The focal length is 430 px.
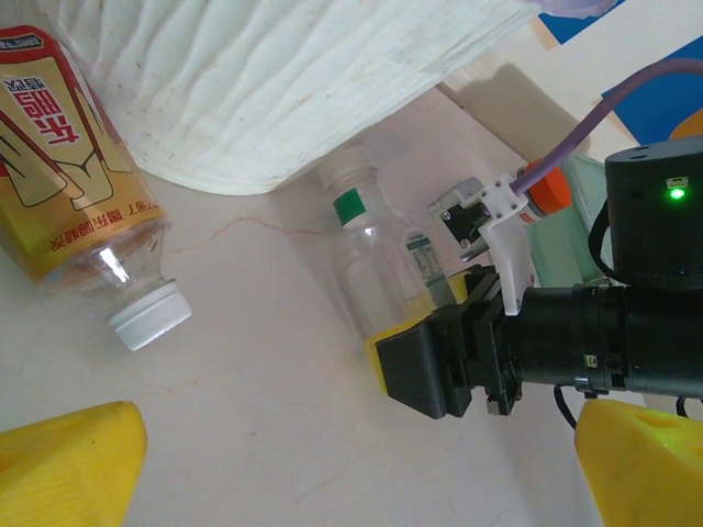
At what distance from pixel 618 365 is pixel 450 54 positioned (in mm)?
169

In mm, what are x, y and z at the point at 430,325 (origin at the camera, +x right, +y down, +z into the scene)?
(43, 34, 238)

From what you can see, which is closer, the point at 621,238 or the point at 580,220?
the point at 621,238

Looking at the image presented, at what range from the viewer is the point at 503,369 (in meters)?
0.23

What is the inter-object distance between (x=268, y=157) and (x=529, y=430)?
358 mm

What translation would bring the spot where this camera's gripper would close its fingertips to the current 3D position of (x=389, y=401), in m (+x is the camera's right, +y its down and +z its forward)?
(0.025, 0.062, 0.210)

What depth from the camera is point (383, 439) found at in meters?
0.29

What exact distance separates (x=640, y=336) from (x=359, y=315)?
6.75 inches

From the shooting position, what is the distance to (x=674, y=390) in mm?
204

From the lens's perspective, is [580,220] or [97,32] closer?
[97,32]

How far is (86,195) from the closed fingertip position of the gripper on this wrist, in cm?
13.4

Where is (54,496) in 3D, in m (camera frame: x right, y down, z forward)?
(-0.048, 0.038, 0.069)

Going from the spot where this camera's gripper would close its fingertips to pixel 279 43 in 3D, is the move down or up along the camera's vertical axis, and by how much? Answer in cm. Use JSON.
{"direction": "up", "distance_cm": 11.6}

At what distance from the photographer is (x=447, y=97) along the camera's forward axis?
61.5cm

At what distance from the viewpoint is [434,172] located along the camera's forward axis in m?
0.47

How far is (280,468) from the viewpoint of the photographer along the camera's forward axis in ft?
0.76

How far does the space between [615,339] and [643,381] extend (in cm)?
2.3

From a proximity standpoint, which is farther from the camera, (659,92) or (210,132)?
(659,92)

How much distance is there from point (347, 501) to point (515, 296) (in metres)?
0.15

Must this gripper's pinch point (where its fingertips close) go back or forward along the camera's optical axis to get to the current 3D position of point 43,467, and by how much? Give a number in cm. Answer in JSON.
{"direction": "back", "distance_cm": 2.7}

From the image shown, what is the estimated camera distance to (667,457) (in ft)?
0.22

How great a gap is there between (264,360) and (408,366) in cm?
8.2

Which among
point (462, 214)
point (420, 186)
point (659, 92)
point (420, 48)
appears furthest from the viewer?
point (659, 92)

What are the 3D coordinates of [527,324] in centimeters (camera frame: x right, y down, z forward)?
(9.5, 3.3, 23.4)

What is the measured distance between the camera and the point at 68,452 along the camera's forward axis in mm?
72

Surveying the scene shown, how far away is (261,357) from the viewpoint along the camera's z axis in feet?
0.81

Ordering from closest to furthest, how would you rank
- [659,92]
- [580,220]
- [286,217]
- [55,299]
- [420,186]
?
[55,299]
[286,217]
[420,186]
[580,220]
[659,92]
